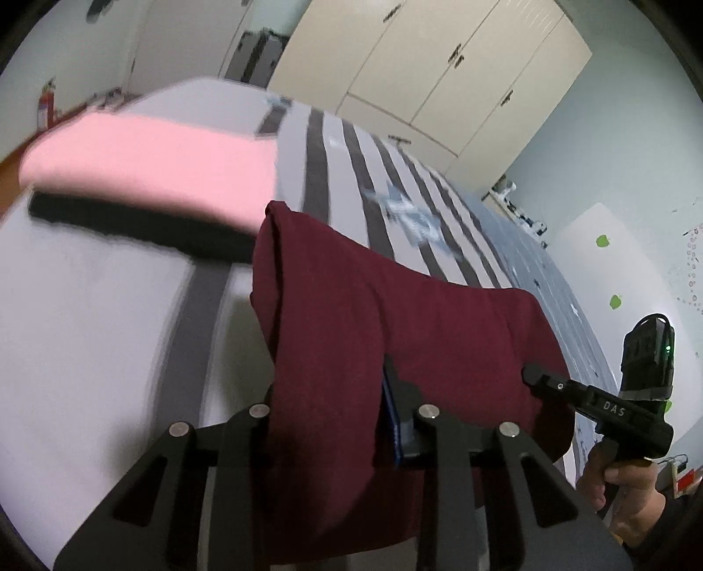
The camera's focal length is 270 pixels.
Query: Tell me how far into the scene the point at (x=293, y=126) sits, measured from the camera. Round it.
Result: about 54 centimeters
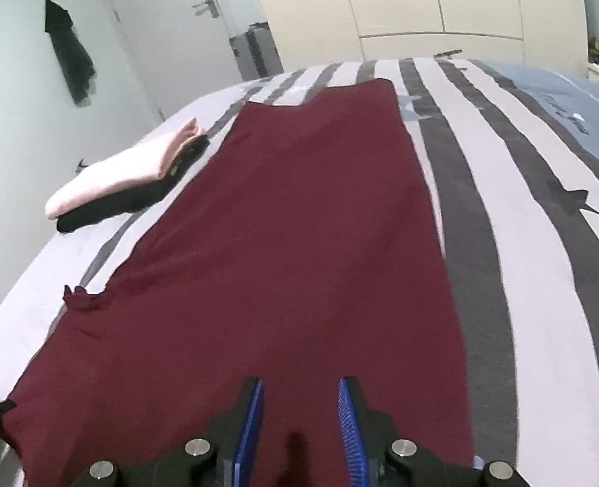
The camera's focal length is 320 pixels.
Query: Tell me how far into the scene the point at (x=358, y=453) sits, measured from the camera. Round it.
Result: about 7 centimeters
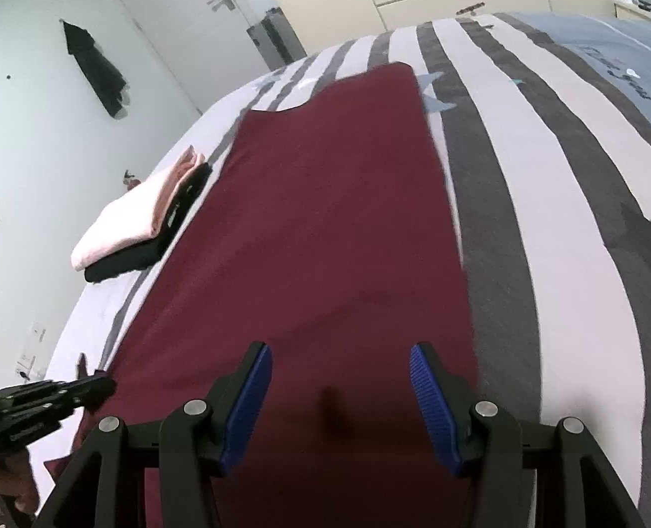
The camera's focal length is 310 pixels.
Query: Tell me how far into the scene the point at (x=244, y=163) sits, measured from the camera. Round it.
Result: about 38 centimeters
